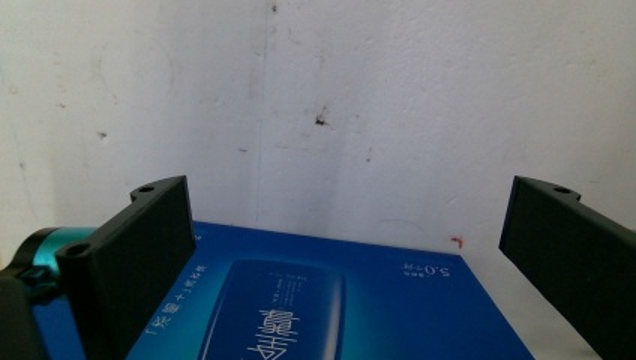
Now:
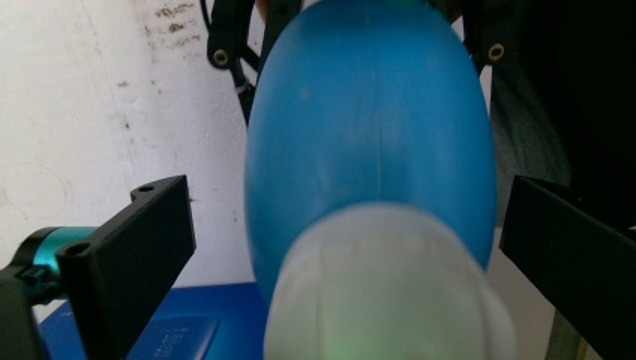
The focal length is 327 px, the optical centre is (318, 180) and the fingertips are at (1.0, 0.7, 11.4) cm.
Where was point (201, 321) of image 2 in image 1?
[319, 273]
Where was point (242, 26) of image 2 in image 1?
out of view
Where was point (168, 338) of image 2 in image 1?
[283, 283]
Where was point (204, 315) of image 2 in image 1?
[318, 266]
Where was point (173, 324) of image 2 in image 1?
[282, 268]
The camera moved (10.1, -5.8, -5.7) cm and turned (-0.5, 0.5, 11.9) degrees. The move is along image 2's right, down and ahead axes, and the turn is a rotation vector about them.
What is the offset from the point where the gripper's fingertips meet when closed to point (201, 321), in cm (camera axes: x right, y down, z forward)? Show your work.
Same point in image 1: (319, 273)
Lens distortion: small
Without the rotation = (319, 273) rotated by (0.5, -0.5, -11.9) degrees = (335, 268)
Parallax in x = 335 − 201 = 134 px
Pixels from centre = 335 − 318 = 17 px
Depth = (focal length × move right − pixels from centre × move ahead) ÷ parallax = (327 × 10.1 − 17 × (-5.7)) ÷ 134 = (3302.7 − (-96.9)) ÷ 134 = 3399.6 ÷ 134 = 25.4 cm
Right of the camera = (x − centre x) × depth ÷ focal length = (201 − 318) × 25.4 ÷ 327 = -9.1 cm
Down from the camera = (y − centre y) × depth ÷ focal length = (321 − 180) × 25.4 ÷ 327 = 11.0 cm
From the fingertips = (right, down, depth) − fingertips = (-9.1, 11.0, 25.4) − (1.0, 0.7, 11.4) = (-10.1, 10.3, 14.0) cm
Between the fingers? no
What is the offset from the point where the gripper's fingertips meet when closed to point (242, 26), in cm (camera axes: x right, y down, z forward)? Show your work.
Same point in image 1: out of view, so can't triangulate
Depth ≈ 13.0 cm
Right of the camera = (x − centre x) × depth ÷ focal length = (242 − 318) × 13.0 ÷ 327 = -3.0 cm
Down from the camera = (y − centre y) × depth ÷ focal length = (26 − 180) × 13.0 ÷ 327 = -6.1 cm
From the fingertips = (right, down, depth) − fingertips = (-3.0, -6.1, 13.0) − (1.0, 0.7, 11.4) = (-4.0, -6.8, 1.6) cm
Between the fingers? no
